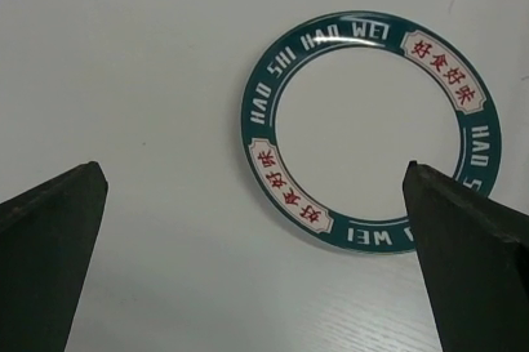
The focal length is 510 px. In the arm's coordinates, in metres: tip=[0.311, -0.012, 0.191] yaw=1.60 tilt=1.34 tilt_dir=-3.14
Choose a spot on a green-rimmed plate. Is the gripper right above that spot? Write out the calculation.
Green-rimmed plate: at (367, 132)
Where the gripper would land: (236, 279)
Gap right in the image ≈ 0.091 m
Gap up in the image ≈ 0.100 m
Image right, in the arm's axes = (cos(yaw), sin(yaw)) = (cos(1.60), sin(1.60)) = (-0.029, 1.000)
Image up, in the arm's axes = (-sin(yaw), cos(yaw)) = (-1.000, -0.029)
Move = gap right · image right + gap up · image up = 0.091 · (-0.029, 1.000) + 0.100 · (-1.000, -0.029) = (-0.103, 0.088) m
New position = tip + move = (0.311, -0.012) + (-0.103, 0.088) = (0.208, 0.076) m
Distance to move = √((-0.103)² + 0.088²) = 0.135 m
Lined up (within 0.02 m)? 0.135 ≥ 0.02, so no
